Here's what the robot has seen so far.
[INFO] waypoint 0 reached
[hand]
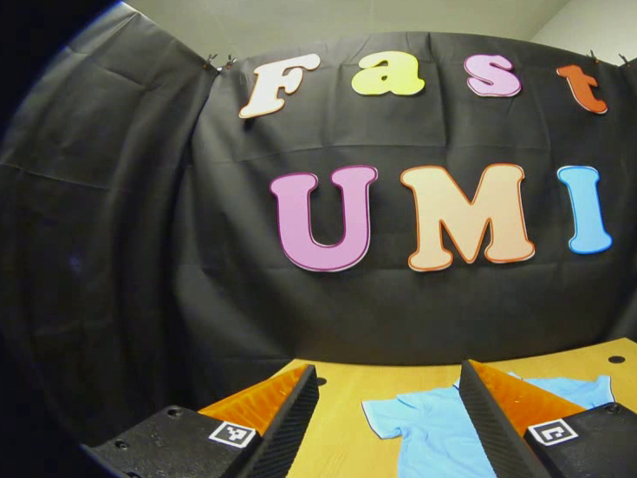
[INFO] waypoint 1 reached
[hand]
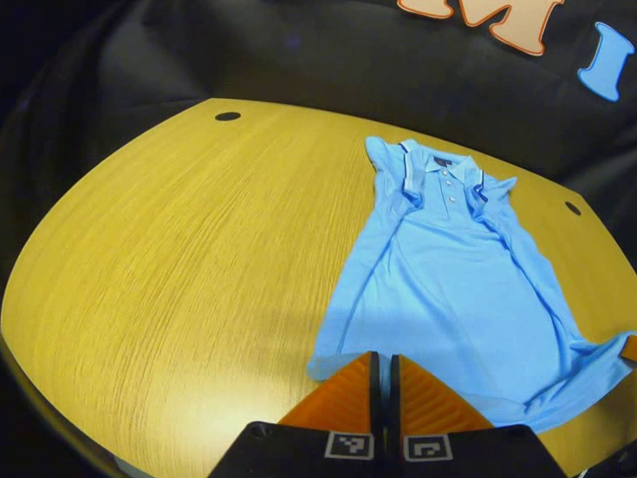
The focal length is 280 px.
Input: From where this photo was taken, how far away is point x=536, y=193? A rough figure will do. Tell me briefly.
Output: Roughly 46cm from the viewpoint.
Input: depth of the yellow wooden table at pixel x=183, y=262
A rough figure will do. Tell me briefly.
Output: I'd estimate 26cm.
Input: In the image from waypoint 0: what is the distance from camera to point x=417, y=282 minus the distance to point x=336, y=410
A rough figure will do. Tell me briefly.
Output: by 17cm
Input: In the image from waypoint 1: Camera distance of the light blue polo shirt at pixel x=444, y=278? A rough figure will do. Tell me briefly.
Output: Looks like 26cm.
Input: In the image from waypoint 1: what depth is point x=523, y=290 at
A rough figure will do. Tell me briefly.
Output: It's roughly 25cm from the lens.
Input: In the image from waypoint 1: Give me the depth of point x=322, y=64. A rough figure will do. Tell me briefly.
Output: About 48cm.
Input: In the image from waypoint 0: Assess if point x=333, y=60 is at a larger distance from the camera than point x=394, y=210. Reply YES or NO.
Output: YES
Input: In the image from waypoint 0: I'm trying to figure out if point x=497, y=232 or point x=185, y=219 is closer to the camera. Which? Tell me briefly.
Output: Point x=497, y=232 is nearer.
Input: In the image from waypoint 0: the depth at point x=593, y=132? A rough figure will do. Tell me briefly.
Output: 49cm or so.
